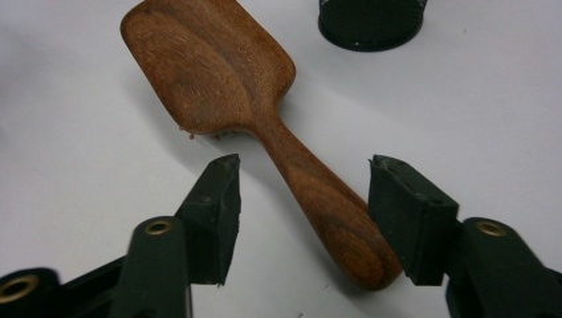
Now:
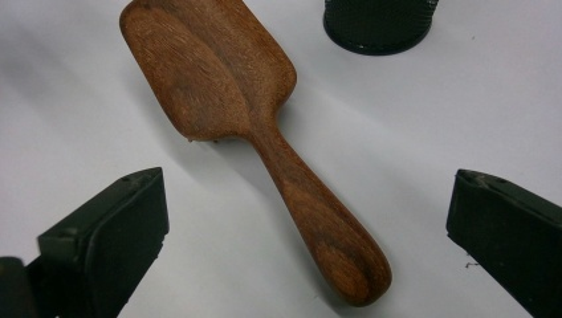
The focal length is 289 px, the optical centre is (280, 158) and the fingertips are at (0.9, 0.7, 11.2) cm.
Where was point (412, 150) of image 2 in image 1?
[414, 138]
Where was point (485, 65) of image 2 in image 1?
[479, 56]
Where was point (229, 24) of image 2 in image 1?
[228, 23]
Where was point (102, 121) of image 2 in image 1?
[102, 125]
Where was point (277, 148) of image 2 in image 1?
[280, 135]
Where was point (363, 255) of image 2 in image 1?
[375, 234]
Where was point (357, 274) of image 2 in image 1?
[370, 255]
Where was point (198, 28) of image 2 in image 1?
[197, 28]
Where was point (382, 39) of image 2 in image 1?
[376, 35]
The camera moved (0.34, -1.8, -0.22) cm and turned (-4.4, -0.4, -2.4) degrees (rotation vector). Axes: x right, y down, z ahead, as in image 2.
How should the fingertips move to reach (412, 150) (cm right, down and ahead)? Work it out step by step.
Same point in image 1: (414, 138)
Lens distortion: small
Without the rotation = (414, 138) rotated by (4.4, 0.4, 2.4) degrees = (419, 121)
Disparity in y = 121 - 150 = -29 px
Pixels from centre = 121 - 158 = -37 px
Depth = (focal length × move down - pixels from centre × move ahead) / disparity = (289 × (-1.8) - (-37) × (-0.22)) / (-29) = (-520.2 - 8.14) / (-29) = -528.34 / (-29) = 18.2 cm
Right of the camera = (x - centre x) × depth / focal length = (412 - 280) × 18.2 / 289 = 8.3 cm
Down from the camera = (y - centre y) × depth / focal length = (150 - 158) × 18.2 / 289 = -0.5 cm
Offset = (right, down, depth) - fingertips = (8.3, -0.5, 18.2) - (0.9, 0.7, 11.2) = (7.4, -1.2, 7.0) cm
If I closed now, would that point be between the fingertips? no
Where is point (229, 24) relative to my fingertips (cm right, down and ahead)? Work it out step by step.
Same point in image 1: (228, 23)
Lens distortion: small
Without the rotation = (228, 23) rotated by (4.4, 0.4, 2.4) degrees = (234, -7)
Disparity in y = -7 - 24 = -31 px
Pixels from centre = -7 - 158 = -165 px
Depth = (focal length × move down - pixels from centre × move ahead) / disparity = (289 × (-1.8) - (-165) × (-0.22)) / (-31) = (-520.2 - 36.3) / (-31) = -556.5 / (-31) = 18.0 cm
Right of the camera = (x - centre x) × depth / focal length = (229 - 280) × 18.0 / 289 = -3.2 cm
Down from the camera = (y - centre y) × depth / focal length = (24 - 158) × 18.0 / 289 = -8.3 cm
Offset = (right, down, depth) - fingertips = (-3.2, -8.3, 18.0) - (0.9, 0.7, 11.2) = (-4.1, -9.0, 6.8) cm
If I closed now, would that point be between the fingertips? no
